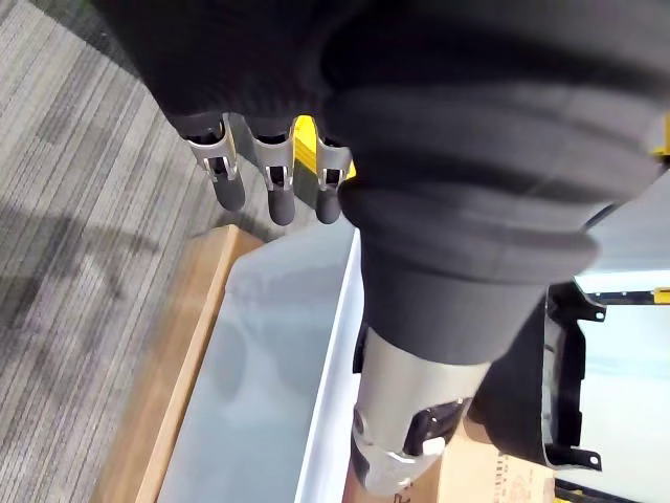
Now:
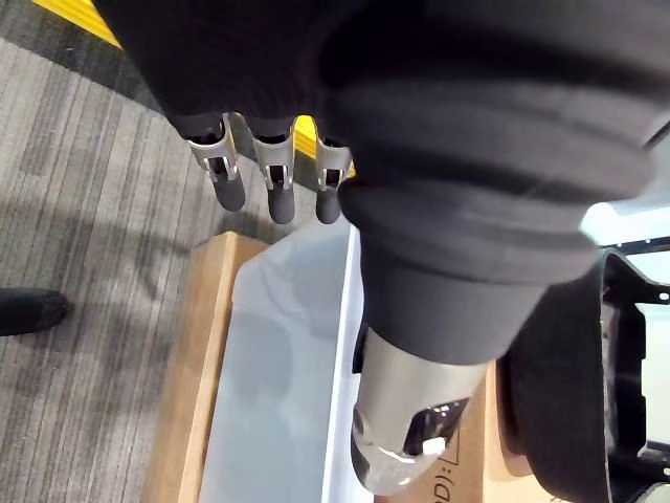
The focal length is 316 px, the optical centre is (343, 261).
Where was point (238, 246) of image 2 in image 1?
[237, 239]
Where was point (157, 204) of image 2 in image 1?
[161, 192]
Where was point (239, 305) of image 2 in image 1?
[230, 298]
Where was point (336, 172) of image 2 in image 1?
on the gripper
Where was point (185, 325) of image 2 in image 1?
[169, 311]
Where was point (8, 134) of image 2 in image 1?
[31, 100]
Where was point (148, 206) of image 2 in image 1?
[152, 192]
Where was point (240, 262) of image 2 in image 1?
[237, 255]
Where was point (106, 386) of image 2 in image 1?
[81, 359]
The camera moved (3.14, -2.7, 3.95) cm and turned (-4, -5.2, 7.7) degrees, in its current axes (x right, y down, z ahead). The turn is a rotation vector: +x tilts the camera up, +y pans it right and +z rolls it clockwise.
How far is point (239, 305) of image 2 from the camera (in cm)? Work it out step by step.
Same point in image 1: (230, 298)
Lens distortion: small
Without the rotation = (230, 298) rotated by (4, 5.2, -7.7) degrees = (266, 288)
Shift in x = 266 - 239 = 27 px
Pixels from centre = 266 - 343 = -77 px
Depth = (focal length * move right - pixels from centre * move ahead) / shift = (316 * 3.14 - (-77) * 3.95) / 27 = (992.24 - (-304.15)) / 27 = 1296.39 / 27 = 48.0 cm
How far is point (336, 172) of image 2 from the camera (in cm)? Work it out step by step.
Same point in image 1: it moves with the camera, so can't triangulate
Estimated depth ~ 14.8 cm
